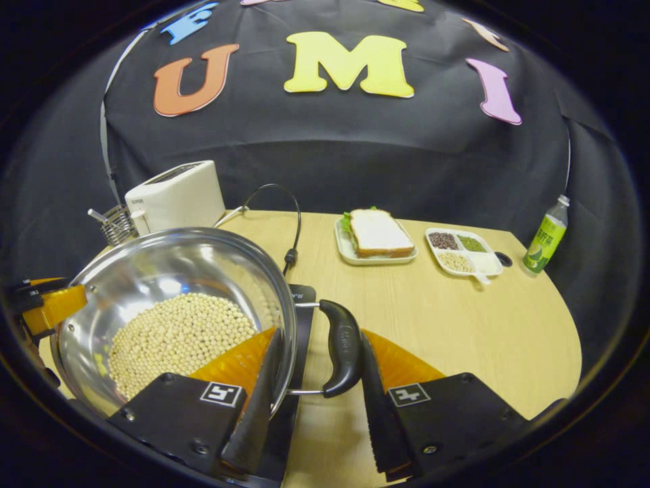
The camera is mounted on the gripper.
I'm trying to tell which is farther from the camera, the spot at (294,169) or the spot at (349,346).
spot at (294,169)
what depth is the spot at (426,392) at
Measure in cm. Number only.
6.0
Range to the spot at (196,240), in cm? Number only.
21.9
